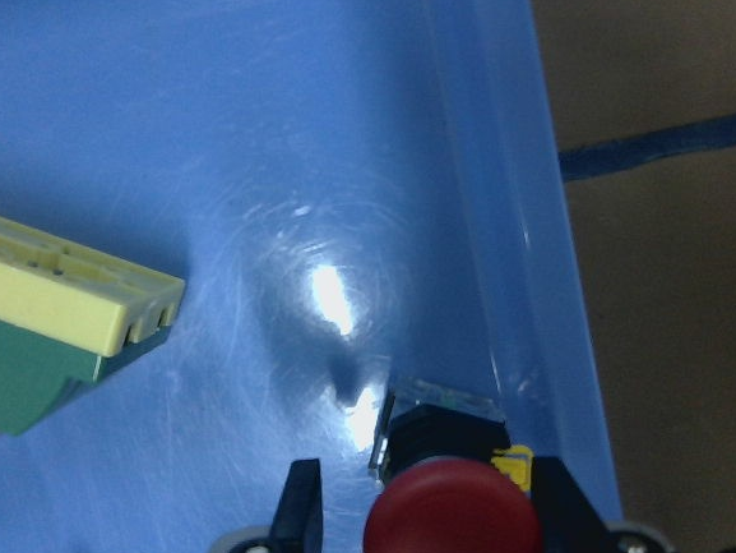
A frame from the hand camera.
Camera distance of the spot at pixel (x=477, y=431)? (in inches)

I'd estimate 6.4 inches.

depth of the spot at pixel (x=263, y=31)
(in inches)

Depth: 7.4 inches.

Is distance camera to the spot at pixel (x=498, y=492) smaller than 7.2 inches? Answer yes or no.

yes

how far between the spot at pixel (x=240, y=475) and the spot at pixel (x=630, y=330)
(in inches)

Roughly 5.5 inches.

